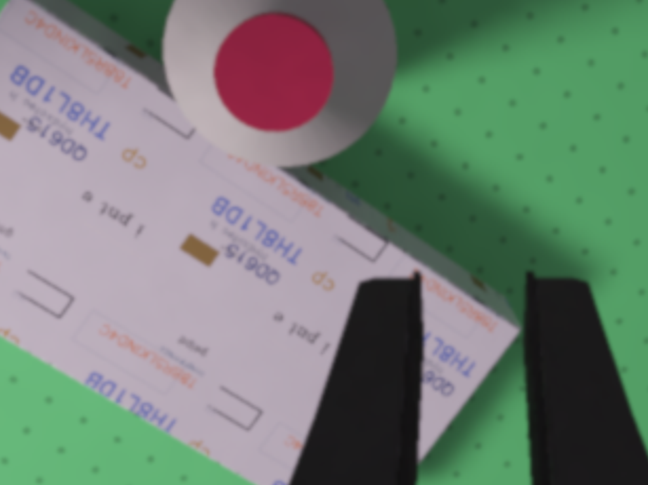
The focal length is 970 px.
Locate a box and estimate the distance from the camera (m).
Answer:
(155, 245), 0.379 m

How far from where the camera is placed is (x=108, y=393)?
39.7cm

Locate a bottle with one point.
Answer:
[279,51]

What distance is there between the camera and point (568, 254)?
420 mm

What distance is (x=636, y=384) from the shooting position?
438mm

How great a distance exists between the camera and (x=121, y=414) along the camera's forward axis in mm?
441

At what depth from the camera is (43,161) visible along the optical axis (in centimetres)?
36.9

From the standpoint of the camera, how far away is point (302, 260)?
381 millimetres
